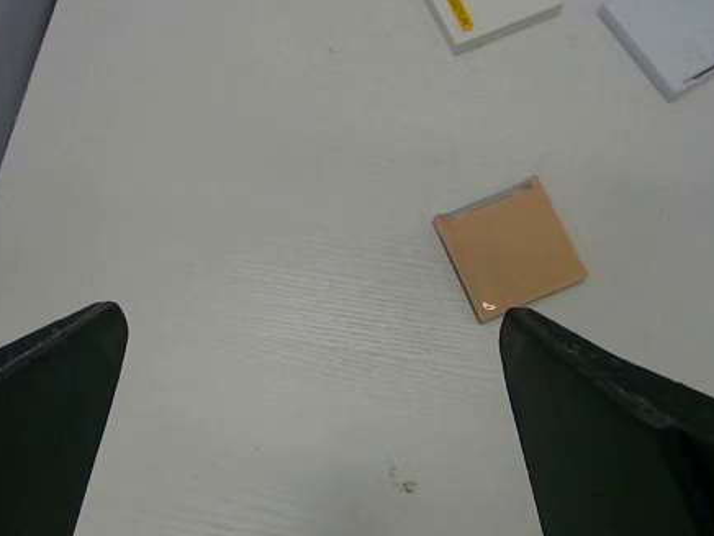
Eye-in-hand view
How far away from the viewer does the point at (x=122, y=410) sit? Seen from the camera, the point at (x=122, y=410) lies at a depth of 36.1 cm.
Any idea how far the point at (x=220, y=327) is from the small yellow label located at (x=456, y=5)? Measured point to point, the point at (x=220, y=327) and the small yellow label located at (x=456, y=5) are 24.7 cm apart.
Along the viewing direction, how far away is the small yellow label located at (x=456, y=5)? The small yellow label located at (x=456, y=5) has a depth from the camera of 40.0 cm.
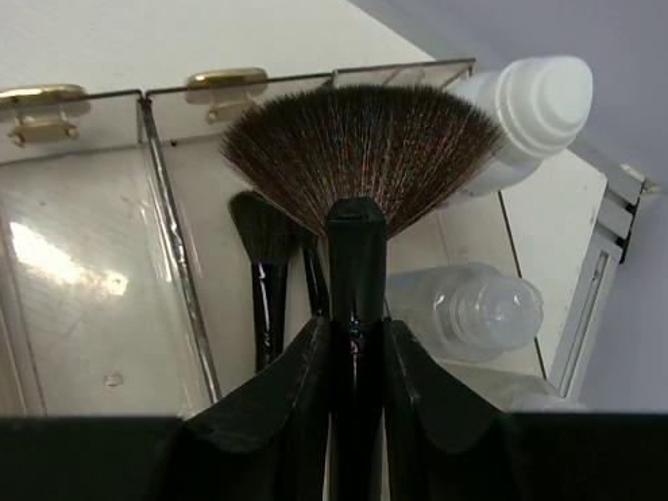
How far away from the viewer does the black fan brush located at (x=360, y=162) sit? Seen from the camera, the black fan brush located at (x=360, y=162) lies at a depth of 15.3 cm.
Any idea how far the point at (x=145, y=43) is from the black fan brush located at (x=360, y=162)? Measured point to point, the point at (x=145, y=43) and the black fan brush located at (x=360, y=162) are 17.8 cm apart.
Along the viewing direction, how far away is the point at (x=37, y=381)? The point at (x=37, y=381) has a depth from the camera of 24.0 cm.
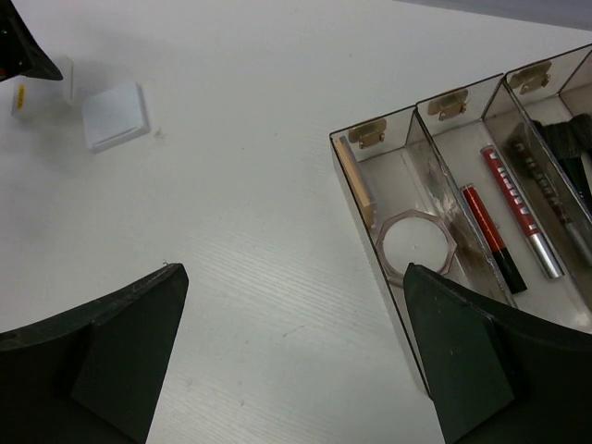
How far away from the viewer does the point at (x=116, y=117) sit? Seen from the camera, the point at (x=116, y=117) lies at a depth of 43.4 cm.
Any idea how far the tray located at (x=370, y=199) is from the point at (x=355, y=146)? Measured point to point, the tray located at (x=370, y=199) and the point at (x=355, y=146) are 7.6 cm apart.
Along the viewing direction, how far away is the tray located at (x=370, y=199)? The tray located at (x=370, y=199) has a depth from the camera of 29.0 cm.
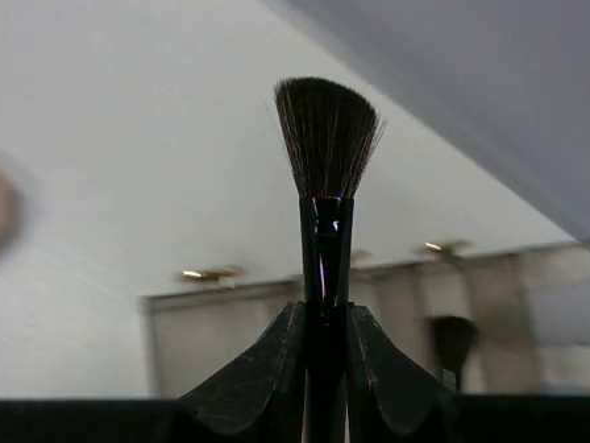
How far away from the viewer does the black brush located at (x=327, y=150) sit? Seen from the camera, the black brush located at (x=327, y=150) lies at a depth of 14.1 cm.
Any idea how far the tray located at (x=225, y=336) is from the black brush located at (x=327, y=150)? Measured point to point, the tray located at (x=225, y=336) and the black brush located at (x=327, y=150) are 22.1 cm apart.
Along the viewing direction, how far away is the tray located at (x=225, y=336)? The tray located at (x=225, y=336) has a depth from the camera of 33.4 cm.
